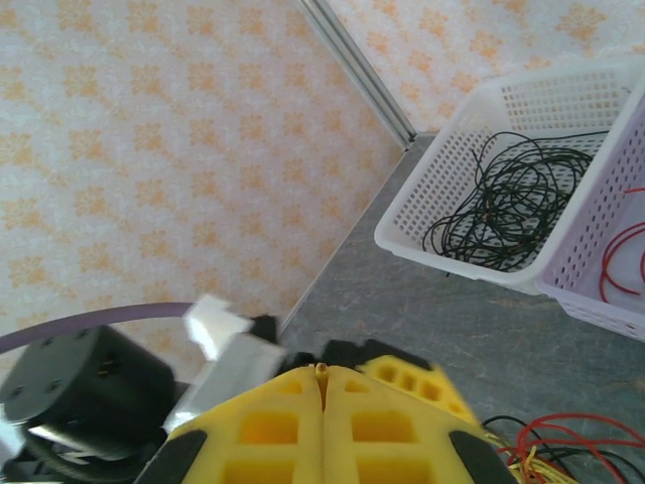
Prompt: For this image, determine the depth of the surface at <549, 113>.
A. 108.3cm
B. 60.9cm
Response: B

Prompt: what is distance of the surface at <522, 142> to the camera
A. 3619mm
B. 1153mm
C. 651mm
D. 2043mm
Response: C

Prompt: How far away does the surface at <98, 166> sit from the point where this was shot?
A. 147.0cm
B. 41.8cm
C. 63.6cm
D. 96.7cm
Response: C

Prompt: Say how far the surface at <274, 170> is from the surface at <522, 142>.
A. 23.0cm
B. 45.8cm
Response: B

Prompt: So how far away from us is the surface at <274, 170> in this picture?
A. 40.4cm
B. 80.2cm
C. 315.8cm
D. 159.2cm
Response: B

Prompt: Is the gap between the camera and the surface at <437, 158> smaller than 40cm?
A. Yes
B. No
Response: B

